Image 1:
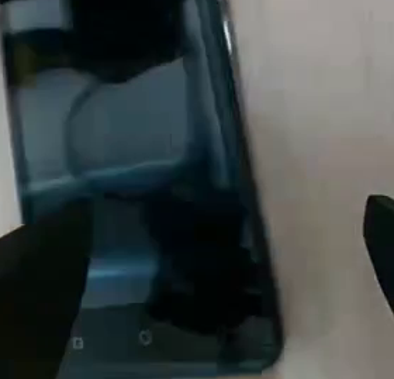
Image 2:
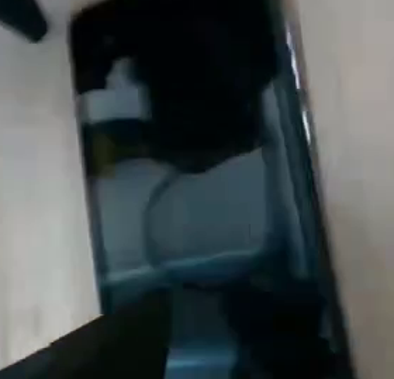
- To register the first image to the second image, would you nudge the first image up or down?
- Down
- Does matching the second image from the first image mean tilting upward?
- Yes
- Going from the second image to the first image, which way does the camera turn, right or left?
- Right
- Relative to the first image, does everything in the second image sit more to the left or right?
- Right
